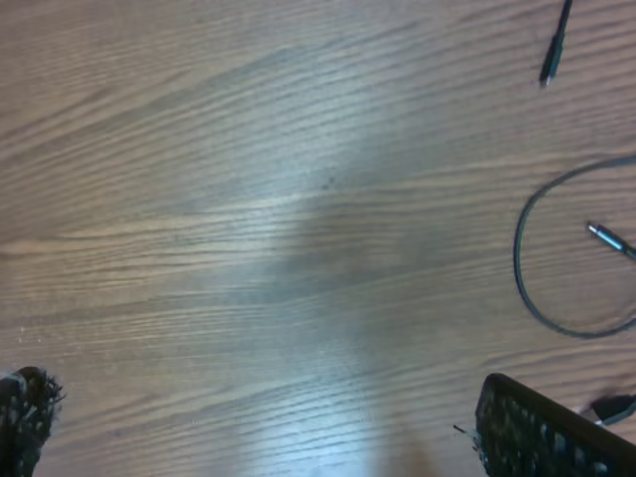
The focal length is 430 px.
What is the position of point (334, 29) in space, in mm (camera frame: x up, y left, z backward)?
(169, -13, -350)

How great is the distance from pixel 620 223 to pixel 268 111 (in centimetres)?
29.8

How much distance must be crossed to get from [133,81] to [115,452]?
1.147ft

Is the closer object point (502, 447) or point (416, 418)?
point (502, 447)

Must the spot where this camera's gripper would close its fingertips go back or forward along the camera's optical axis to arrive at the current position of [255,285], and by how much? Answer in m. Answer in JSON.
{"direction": "forward", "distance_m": 0.282}

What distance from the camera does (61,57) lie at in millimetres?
352

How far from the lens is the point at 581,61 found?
0.353 meters

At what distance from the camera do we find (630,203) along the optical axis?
366 mm

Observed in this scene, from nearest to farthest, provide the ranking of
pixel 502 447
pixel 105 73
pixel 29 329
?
pixel 502 447, pixel 105 73, pixel 29 329

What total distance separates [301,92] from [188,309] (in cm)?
21.4

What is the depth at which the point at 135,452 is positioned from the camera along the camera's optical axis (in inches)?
15.69

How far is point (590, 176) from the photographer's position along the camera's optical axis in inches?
14.32

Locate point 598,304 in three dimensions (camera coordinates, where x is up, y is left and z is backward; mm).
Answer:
(-54, -228, -377)

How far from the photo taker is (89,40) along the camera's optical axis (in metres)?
0.351

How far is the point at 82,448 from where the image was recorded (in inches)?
15.70

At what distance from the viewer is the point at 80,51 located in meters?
0.352

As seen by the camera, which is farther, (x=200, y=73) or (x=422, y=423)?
(x=422, y=423)

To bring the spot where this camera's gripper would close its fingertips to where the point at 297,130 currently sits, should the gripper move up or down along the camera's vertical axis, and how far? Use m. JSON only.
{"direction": "up", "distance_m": 0.125}

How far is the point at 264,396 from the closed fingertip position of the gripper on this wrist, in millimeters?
318

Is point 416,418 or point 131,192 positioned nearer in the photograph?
point 131,192

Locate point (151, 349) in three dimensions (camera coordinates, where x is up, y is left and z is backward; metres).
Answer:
(-0.103, 0.155, -0.385)

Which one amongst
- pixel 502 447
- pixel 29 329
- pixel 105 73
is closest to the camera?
pixel 502 447

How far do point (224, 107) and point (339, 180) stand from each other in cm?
11.5

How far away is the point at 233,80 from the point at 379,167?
14.2 cm

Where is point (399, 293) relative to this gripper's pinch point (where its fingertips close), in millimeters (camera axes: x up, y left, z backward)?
(-12, -79, -282)

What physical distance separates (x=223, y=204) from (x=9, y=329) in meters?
0.245

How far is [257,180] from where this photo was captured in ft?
1.198
